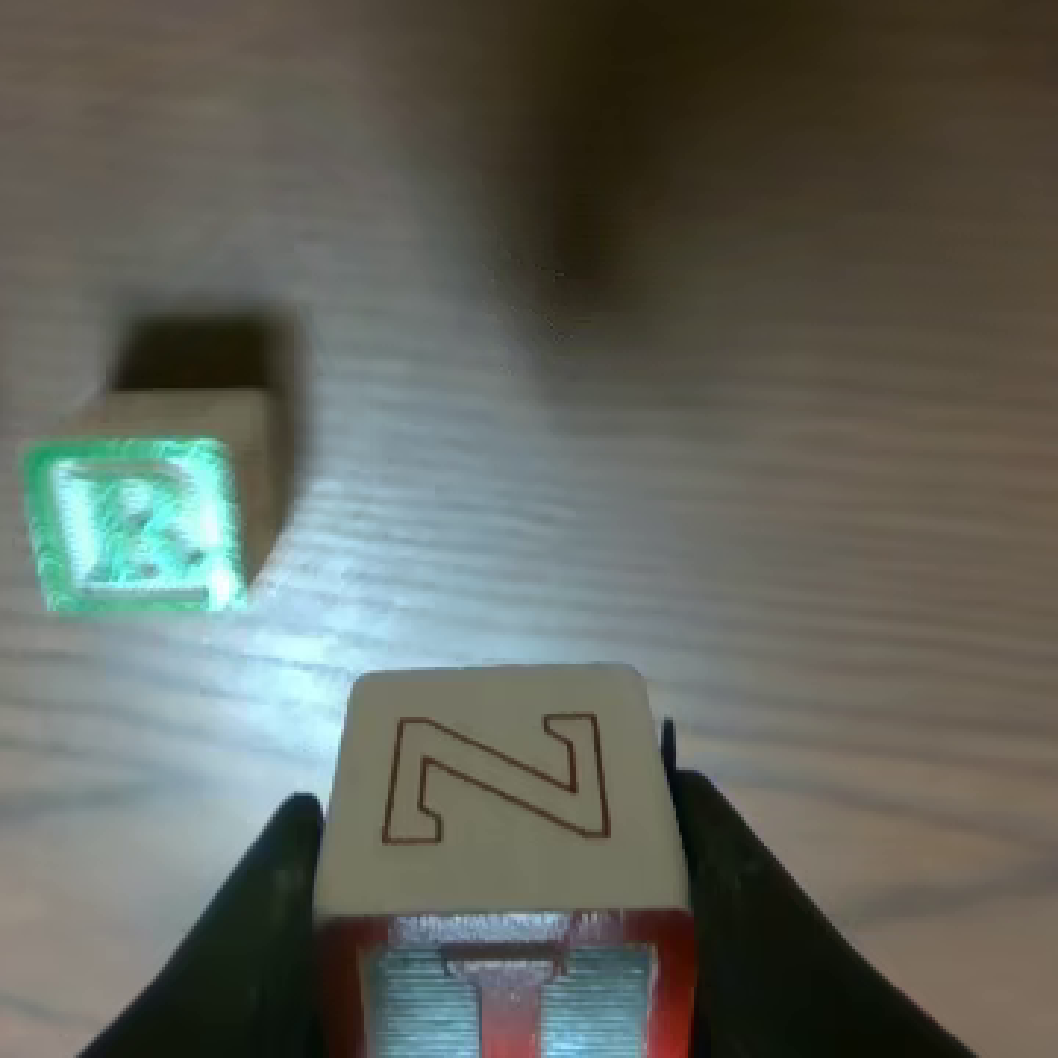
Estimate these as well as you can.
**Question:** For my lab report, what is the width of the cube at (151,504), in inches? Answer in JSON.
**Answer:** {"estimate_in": 1.5}

